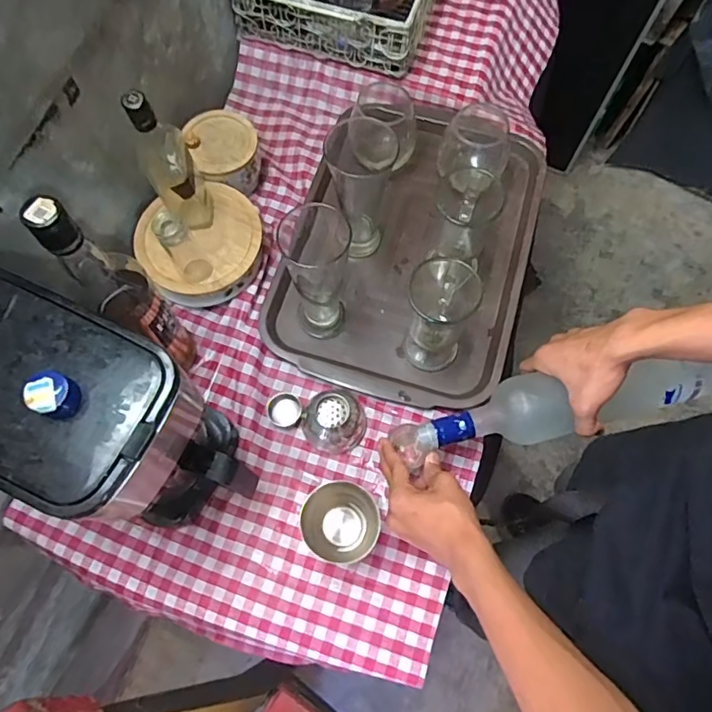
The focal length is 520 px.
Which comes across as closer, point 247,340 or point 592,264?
point 247,340

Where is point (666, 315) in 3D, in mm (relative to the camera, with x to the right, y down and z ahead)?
(265, -35, 446)

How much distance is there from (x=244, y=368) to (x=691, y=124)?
1.407 meters

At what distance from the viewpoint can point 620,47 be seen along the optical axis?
47.42 inches

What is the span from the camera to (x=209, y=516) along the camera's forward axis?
22.75 inches

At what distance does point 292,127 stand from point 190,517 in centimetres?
54.5

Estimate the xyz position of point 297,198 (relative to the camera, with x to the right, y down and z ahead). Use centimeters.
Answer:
(-8.0, -21.6, 72.0)

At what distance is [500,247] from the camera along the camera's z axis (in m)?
0.684

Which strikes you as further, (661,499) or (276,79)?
(276,79)

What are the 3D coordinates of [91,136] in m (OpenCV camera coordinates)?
(-0.278, -0.230, 0.549)

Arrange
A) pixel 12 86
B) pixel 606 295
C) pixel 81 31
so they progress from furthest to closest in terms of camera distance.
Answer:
pixel 606 295, pixel 81 31, pixel 12 86

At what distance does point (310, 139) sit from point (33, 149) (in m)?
0.368

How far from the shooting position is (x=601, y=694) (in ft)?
1.070

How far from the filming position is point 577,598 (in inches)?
15.26

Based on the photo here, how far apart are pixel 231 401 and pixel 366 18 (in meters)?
0.513

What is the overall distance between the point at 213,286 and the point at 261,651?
0.411 m

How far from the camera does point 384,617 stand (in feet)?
1.793

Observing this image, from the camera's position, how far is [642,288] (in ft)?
4.623

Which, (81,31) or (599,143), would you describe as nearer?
(81,31)

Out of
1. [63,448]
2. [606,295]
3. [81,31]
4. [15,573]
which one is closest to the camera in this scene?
[63,448]

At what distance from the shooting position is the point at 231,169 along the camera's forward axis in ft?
2.150

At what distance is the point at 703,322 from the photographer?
0.417 meters
